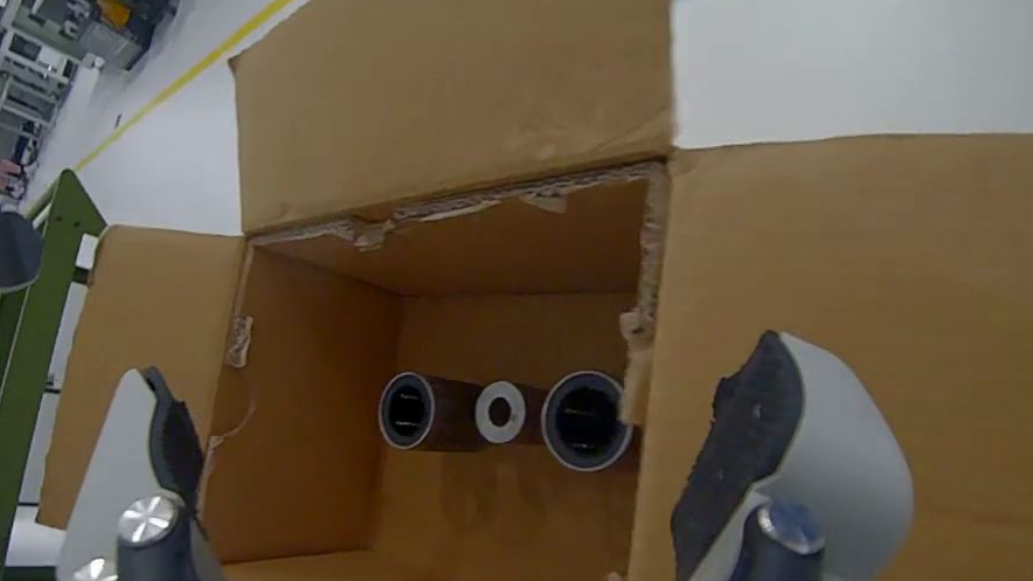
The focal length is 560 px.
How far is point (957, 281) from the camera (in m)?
0.126
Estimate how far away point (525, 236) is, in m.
0.280
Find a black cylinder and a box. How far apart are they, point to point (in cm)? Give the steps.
Black cylinder: at (584, 431), depth ≈ 29.2 cm
Box: at (507, 213), depth ≈ 25.0 cm
Gap across the image ≈ 11.4 cm
Depth gap = 29.2 − 25.0 = 4.2 cm
Straight-line distance = √(gap across the image² + depth gap²) = √(11.4² + 4.2²) = 12.1 cm
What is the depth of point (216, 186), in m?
2.281
